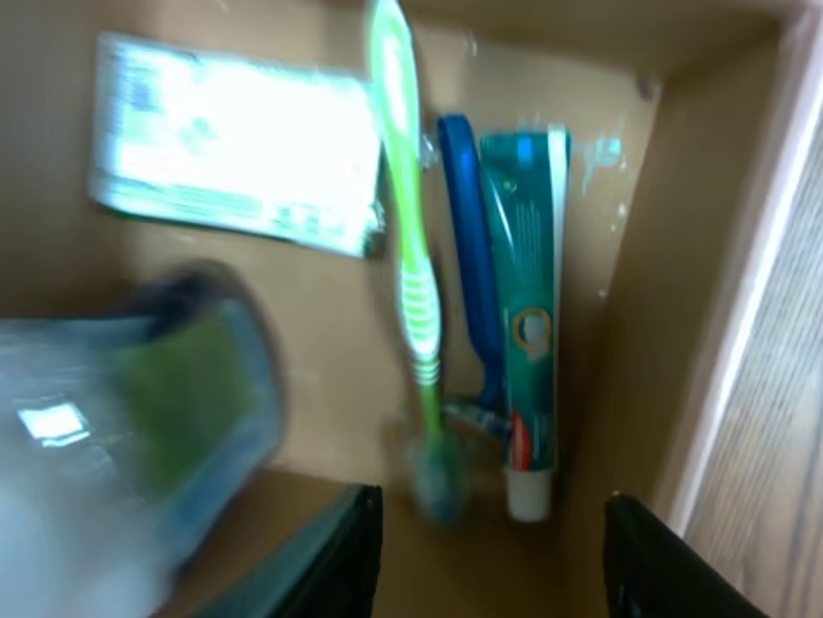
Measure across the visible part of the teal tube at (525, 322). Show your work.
Physical span ≈ 14.6 cm
Endpoints: (525, 131), (525, 519)
Span in pixels = 519 - 131 = 388 px
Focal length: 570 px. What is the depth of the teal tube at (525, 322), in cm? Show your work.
Depth = focal length · physical span / span in pixels = 570 · 14.6 / 388 = 21.4 cm
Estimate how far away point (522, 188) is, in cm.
19.9
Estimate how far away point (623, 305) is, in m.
0.197
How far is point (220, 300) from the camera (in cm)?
19.7
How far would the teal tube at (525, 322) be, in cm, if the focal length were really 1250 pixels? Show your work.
Depth = focal length · physical span / span in pixels = 1250 · 14.6 / 388 = 47.0 cm
